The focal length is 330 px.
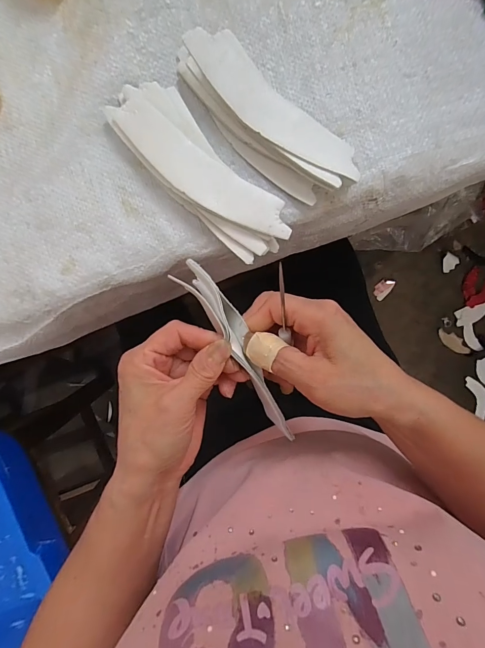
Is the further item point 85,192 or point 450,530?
point 85,192

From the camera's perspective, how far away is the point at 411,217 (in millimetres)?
820

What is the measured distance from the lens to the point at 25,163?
0.272 meters

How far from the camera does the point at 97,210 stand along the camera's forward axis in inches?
10.80

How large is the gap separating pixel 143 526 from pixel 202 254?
20.4cm

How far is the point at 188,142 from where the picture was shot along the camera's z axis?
0.834 feet

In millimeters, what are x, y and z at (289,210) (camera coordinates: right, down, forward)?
(38, -92, 272)

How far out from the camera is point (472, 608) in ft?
0.514

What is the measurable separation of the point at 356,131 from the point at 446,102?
0.074 meters

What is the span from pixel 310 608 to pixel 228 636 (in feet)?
0.146

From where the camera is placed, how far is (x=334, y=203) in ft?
0.901

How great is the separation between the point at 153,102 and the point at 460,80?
24.1 cm

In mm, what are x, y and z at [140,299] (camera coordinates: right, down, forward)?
(-96, -23, 314)

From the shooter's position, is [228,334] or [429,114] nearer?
[228,334]

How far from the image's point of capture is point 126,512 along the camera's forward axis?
0.218 m

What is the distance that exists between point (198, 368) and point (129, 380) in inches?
1.84

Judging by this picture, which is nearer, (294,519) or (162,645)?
(162,645)

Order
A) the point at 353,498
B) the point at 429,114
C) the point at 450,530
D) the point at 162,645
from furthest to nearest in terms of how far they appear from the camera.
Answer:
the point at 429,114, the point at 353,498, the point at 450,530, the point at 162,645

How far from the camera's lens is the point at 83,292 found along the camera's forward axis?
0.911 feet

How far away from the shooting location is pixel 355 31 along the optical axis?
26.7cm

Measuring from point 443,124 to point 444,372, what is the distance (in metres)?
0.893

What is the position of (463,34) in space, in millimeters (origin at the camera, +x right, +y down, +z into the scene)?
(174, -228, 264)

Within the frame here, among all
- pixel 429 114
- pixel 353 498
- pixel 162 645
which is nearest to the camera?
pixel 162 645
